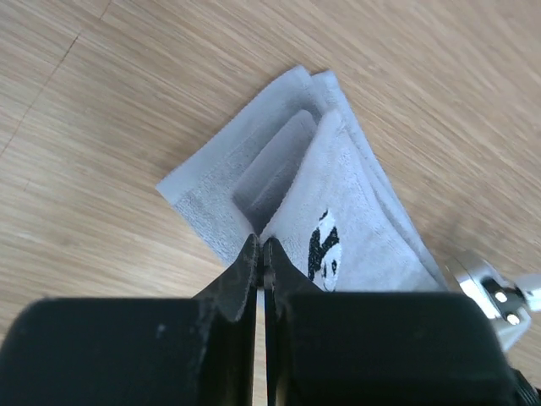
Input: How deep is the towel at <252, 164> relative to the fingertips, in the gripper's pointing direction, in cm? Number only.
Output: 7.4
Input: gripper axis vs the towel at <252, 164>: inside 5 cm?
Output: Yes.
